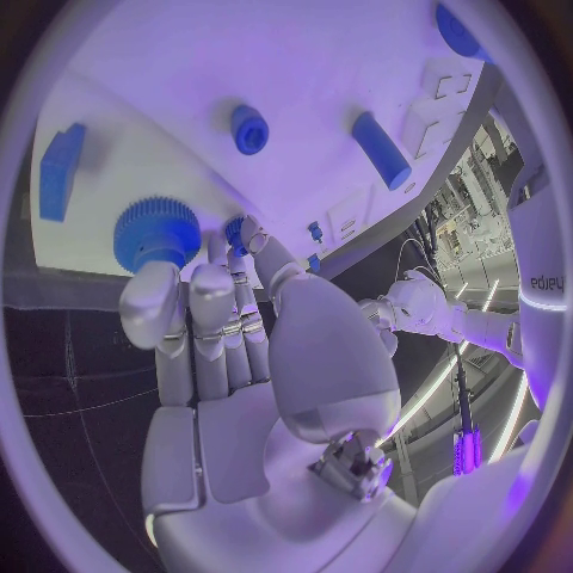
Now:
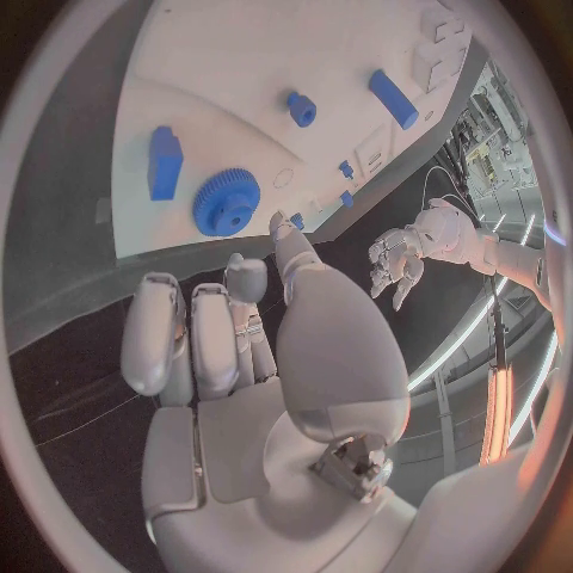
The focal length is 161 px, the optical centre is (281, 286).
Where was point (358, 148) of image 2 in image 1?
[331, 211]
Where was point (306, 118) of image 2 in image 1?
[251, 141]
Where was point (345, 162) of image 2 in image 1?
[315, 224]
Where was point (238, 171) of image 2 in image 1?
[171, 202]
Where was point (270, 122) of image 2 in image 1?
[209, 143]
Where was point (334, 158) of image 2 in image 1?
[303, 216]
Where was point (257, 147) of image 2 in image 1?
[199, 177]
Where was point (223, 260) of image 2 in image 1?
hidden
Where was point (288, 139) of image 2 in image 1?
[236, 174]
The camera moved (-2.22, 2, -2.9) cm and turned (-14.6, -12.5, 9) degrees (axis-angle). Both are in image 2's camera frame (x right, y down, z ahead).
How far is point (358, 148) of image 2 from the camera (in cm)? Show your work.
In image 1: (331, 211)
Lens distortion: too large to triangulate
Depth by eye ≈ 16.5 cm
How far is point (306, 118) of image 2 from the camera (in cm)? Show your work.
In image 1: (251, 141)
Lens distortion: too large to triangulate
Depth by eye ≈ 7.1 cm
